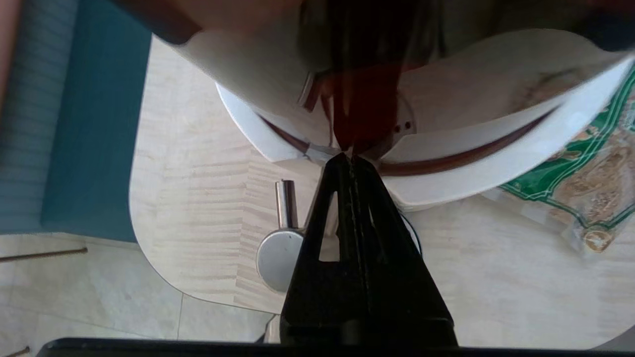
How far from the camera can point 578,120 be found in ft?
0.427

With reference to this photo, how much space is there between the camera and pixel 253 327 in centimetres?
112.0

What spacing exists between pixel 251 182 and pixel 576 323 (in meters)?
0.384

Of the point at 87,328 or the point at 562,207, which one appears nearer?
the point at 562,207

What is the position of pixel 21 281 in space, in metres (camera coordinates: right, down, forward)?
(-1.395, 0.479, 1.497)

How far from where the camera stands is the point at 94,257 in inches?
54.60

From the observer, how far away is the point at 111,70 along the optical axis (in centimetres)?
89.9

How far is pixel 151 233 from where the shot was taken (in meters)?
0.449

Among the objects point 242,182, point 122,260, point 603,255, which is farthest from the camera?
point 122,260

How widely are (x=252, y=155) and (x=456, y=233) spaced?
26.5 cm

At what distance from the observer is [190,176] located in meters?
0.444

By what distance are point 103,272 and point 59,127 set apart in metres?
0.725

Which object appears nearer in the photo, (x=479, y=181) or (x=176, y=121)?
(x=479, y=181)

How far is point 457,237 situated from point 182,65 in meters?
0.438

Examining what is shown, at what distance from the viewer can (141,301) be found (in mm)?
1300

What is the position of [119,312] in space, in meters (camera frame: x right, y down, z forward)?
(-0.827, 0.554, 1.326)

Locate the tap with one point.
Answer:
[280,248]

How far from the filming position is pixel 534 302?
0.320m
